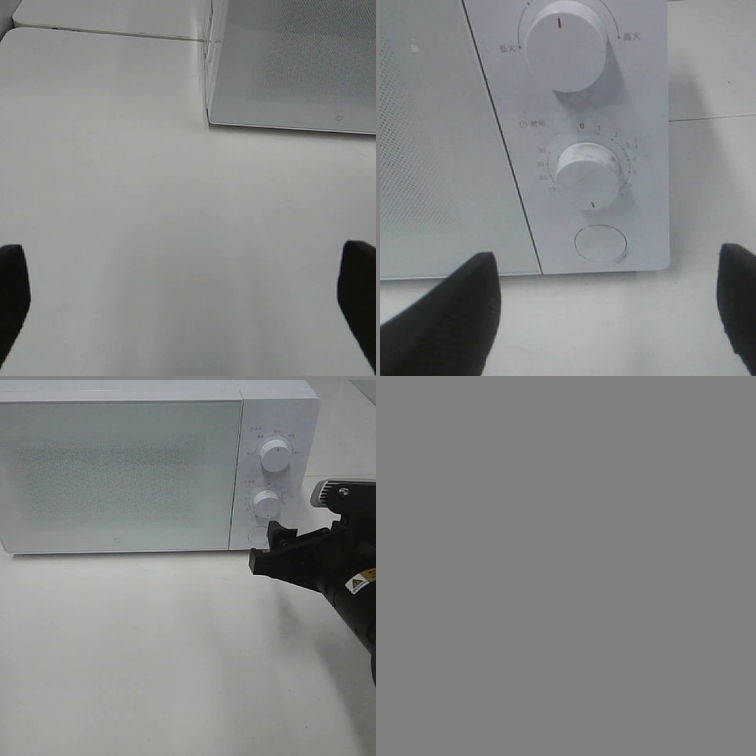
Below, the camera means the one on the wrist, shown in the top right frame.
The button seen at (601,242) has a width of 3.5 centimeters.
